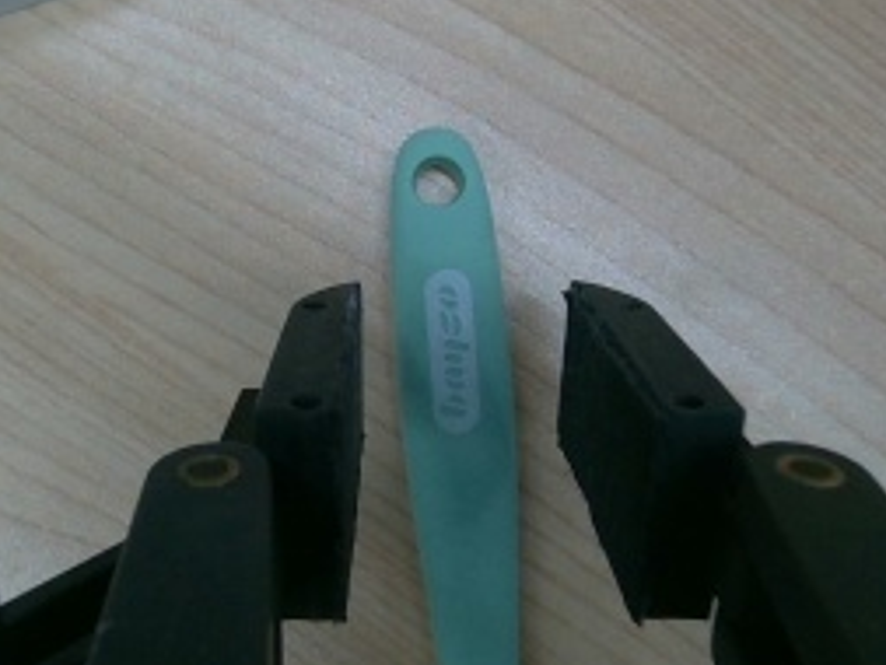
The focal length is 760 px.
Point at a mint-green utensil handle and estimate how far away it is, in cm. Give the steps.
Location: (446, 264)
Edge pixels: (402, 429), (514, 419)
Size in the image = √((514 - 402)² + (429 - 419)²) = 112 px
Real size ≈ 1.7 cm
Distance from the camera = focal length × real size / size in the image = 760 × 1.7 / 112 = 11.5 cm
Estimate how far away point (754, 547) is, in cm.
6.4
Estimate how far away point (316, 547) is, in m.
0.07
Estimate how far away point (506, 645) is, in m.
0.12
